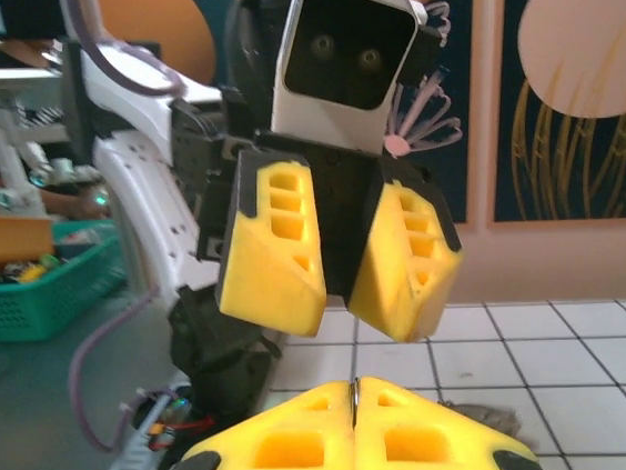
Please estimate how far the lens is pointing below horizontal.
18°
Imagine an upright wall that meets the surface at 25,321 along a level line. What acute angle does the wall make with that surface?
6°
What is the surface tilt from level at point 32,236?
70°
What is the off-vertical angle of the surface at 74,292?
11°
